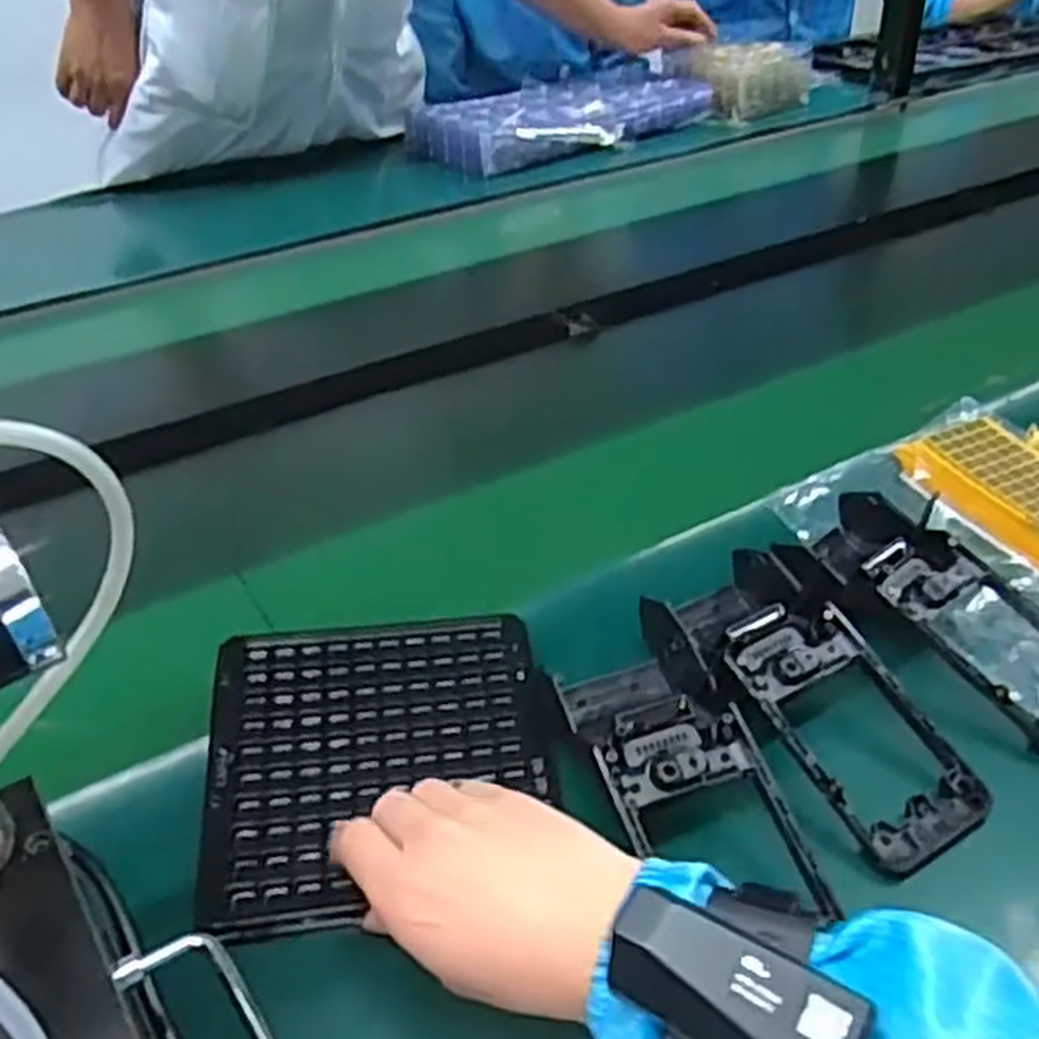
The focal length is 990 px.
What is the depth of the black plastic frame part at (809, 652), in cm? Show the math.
Edges: (732, 553), (951, 848)
Actual size: about 18.5 cm
Size in the image = sqrt((951 - 732)^2 + (848 - 553)^2) = 367 px
Distance = focal length * actual size / size in the image = 990 * 18.5 / 367 = 49.9 cm
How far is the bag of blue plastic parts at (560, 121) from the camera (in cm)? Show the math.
Edges: (409, 152), (711, 90)
Actual size: about 42.0 cm
Size in the image = sqrt((711 - 409)^2 + (152 - 90)^2) = 308 px
Distance = focal length * actual size / size in the image = 990 * 42.0 / 308 = 135.0 cm
